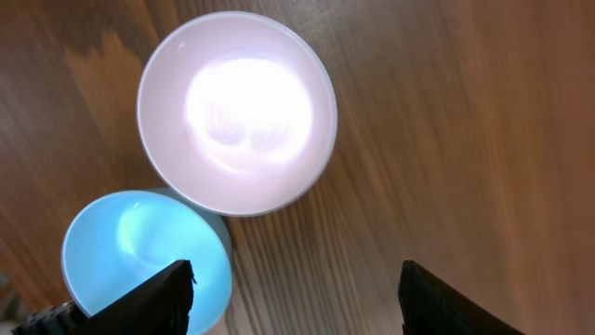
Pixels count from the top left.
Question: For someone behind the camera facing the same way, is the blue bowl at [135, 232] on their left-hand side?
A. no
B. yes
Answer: B. yes

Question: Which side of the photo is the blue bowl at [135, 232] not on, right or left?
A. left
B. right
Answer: B. right

